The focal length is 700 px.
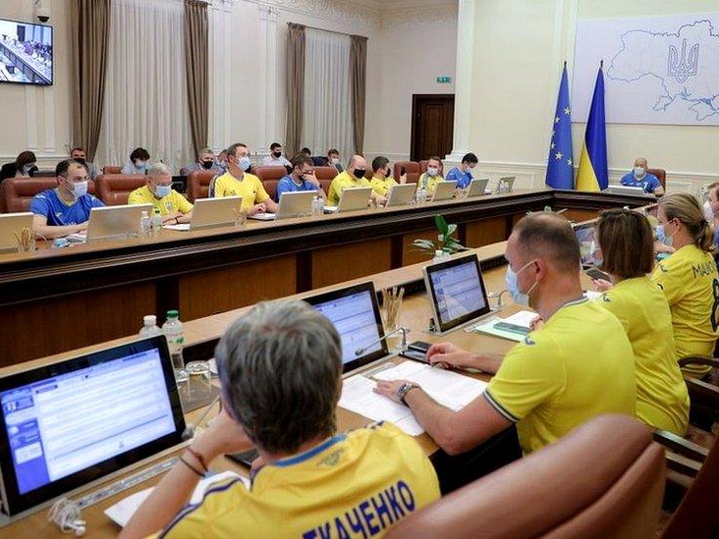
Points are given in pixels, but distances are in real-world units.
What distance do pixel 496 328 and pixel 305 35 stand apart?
9.34 meters

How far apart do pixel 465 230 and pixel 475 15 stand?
16.7ft

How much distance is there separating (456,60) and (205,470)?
35.3 ft

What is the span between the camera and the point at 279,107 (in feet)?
35.4

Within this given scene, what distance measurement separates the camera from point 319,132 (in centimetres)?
1155

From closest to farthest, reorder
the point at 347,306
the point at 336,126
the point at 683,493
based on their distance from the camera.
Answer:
the point at 683,493
the point at 347,306
the point at 336,126

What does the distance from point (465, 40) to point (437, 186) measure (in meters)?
4.70

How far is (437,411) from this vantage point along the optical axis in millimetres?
1606

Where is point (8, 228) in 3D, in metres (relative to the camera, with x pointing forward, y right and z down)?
(3.21, -1.57, -0.19)

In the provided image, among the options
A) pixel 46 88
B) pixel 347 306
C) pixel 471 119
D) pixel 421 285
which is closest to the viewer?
pixel 347 306

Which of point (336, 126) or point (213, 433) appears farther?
point (336, 126)

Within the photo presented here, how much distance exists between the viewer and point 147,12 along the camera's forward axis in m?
8.93

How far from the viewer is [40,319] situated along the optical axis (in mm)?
2968

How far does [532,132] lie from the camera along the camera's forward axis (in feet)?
31.3

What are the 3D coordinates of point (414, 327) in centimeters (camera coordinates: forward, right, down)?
(252, 20, 21)

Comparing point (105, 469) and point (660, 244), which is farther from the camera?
point (660, 244)

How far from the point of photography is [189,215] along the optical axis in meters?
4.90

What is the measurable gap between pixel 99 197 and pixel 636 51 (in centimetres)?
655

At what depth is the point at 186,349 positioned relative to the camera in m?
2.06

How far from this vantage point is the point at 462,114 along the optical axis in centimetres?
1003

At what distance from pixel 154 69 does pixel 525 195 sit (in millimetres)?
5200

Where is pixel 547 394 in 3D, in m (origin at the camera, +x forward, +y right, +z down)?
(1.50, 0.41, 0.27)

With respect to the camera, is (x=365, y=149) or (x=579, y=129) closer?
(x=579, y=129)
